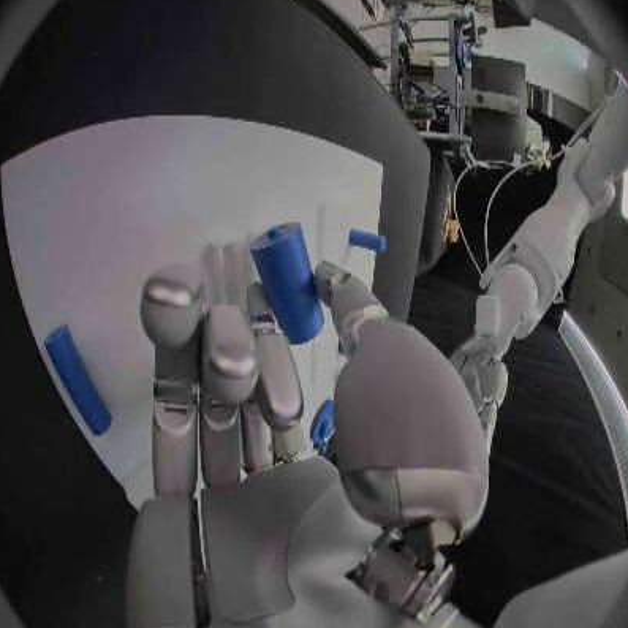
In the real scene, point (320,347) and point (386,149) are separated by 26.9 cm, point to point.
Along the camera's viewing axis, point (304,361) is 23.8 cm out.
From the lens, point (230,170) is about 11.8 cm away.
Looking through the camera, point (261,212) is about 14.6 cm away.
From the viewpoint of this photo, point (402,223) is 43.1 cm away.
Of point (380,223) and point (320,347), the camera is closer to point (320,347).
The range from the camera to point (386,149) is 29.4 cm.
